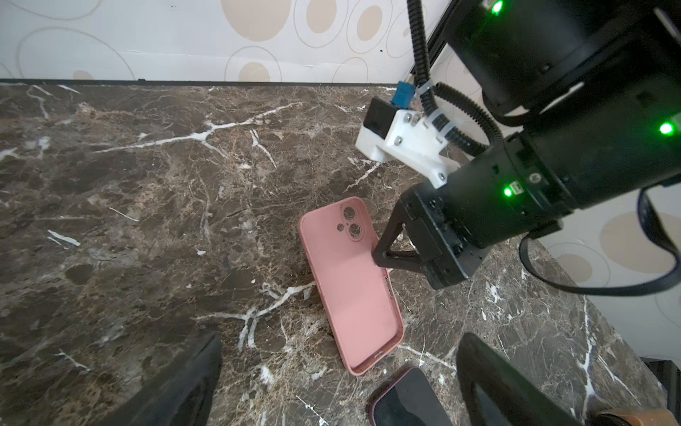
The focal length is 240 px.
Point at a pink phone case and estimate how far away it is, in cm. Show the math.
Position in the image: (353, 284)
Edge pixels: (328, 205), (379, 360)
Size in pixels = √((379 − 328)² + (360 − 205)²) = 163 px
Actual size ≈ 15.4 cm
Distance = focal length × actual size ÷ size in pixels = 240 × 15.4 ÷ 163 = 22.7 cm
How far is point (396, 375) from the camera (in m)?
0.24
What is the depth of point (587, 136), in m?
0.12
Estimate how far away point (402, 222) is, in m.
0.21
